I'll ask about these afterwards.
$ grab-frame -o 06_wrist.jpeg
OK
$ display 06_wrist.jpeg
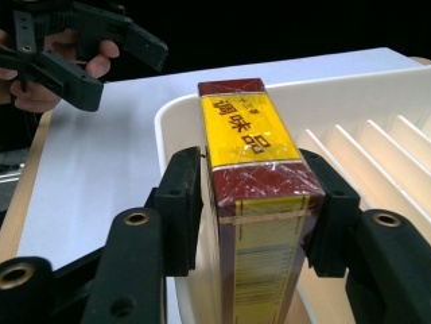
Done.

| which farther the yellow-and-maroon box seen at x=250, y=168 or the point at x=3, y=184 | The point at x=3, y=184 |
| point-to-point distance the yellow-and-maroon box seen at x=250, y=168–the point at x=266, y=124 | 19 millimetres |
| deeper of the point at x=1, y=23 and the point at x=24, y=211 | The point at x=24, y=211 |
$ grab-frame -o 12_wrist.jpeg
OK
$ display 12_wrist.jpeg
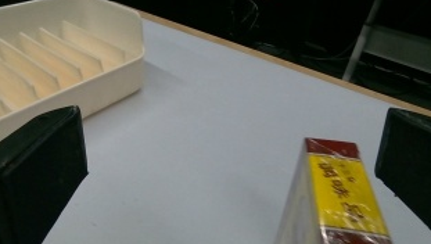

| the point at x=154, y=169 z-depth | 275 millimetres |
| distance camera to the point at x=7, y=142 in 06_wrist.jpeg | 1296 millimetres |
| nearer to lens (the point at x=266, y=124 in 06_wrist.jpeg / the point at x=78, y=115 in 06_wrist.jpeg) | The point at x=266, y=124 in 06_wrist.jpeg |
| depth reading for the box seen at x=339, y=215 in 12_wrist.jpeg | 108 millimetres |
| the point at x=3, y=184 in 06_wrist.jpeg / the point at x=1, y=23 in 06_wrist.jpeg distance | 1199 millimetres |
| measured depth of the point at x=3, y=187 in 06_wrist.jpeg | 1157 millimetres |
